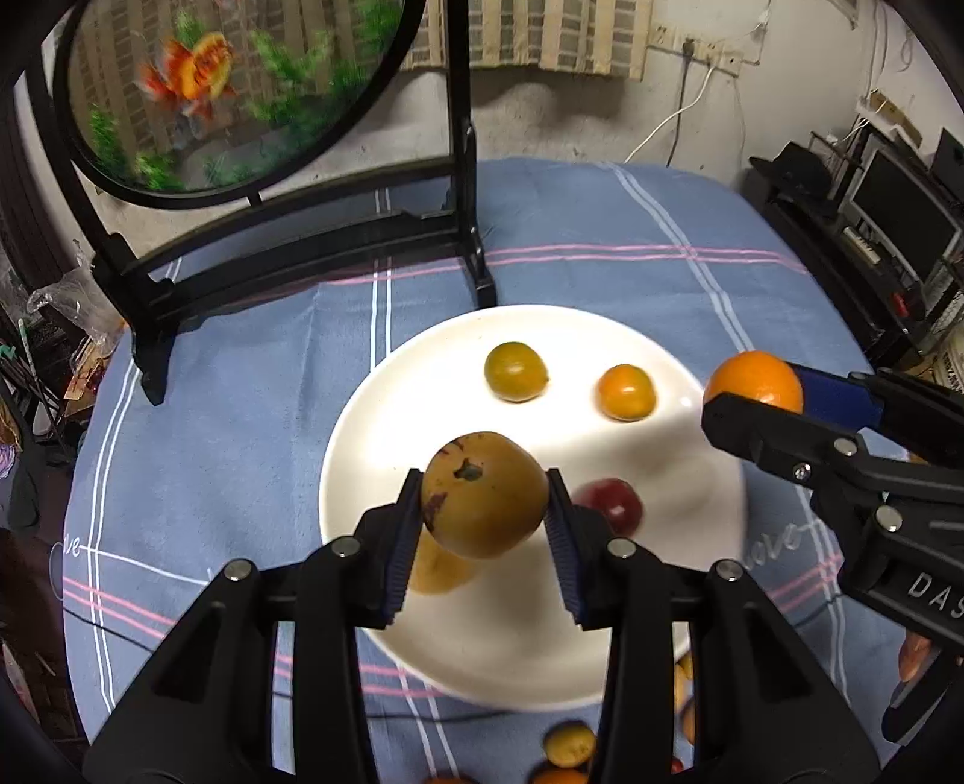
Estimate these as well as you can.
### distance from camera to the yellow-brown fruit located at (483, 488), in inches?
About 4 in.

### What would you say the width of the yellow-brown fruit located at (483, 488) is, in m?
The yellow-brown fruit located at (483, 488): about 0.04 m.

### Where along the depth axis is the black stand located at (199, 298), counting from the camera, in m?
Estimated at 0.28 m.

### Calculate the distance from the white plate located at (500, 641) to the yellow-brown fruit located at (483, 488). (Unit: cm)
Approximately 13 cm.

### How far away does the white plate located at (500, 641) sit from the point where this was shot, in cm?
17 cm from the camera.

